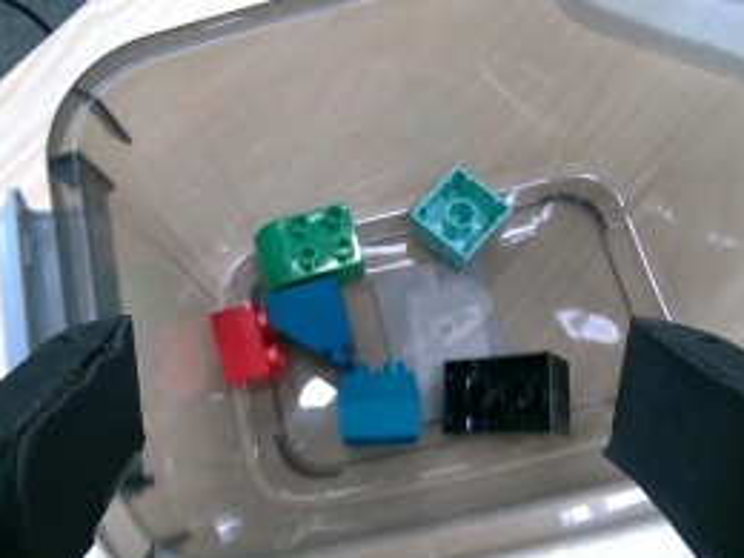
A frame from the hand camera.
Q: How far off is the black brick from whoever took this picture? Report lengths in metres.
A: 0.250 m
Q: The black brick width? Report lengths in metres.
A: 0.031 m
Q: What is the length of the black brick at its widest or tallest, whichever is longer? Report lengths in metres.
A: 0.049 m
